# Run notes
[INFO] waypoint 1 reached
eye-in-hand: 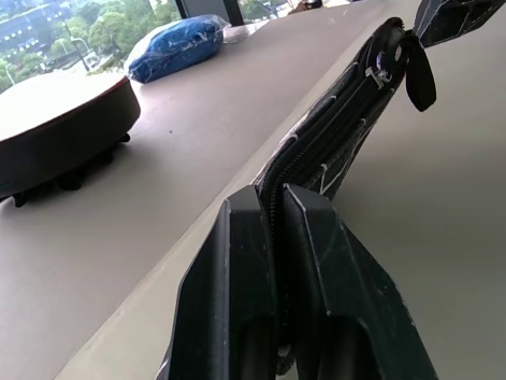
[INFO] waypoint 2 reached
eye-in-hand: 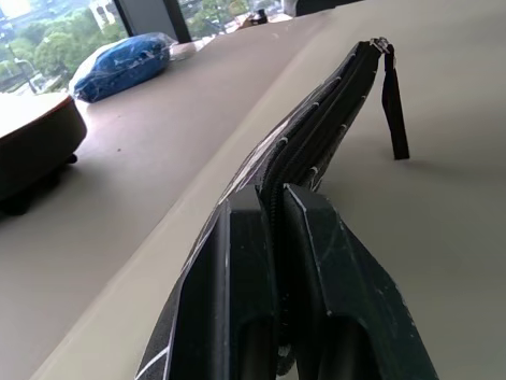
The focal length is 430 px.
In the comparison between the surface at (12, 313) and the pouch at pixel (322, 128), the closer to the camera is the pouch at pixel (322, 128).
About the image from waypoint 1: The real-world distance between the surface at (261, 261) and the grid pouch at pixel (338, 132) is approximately 81 millimeters.
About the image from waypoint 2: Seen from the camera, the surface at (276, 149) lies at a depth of 127 millimeters.
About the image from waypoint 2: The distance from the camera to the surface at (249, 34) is 692 millimeters.
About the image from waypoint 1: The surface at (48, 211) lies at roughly 364 millimeters from the camera.
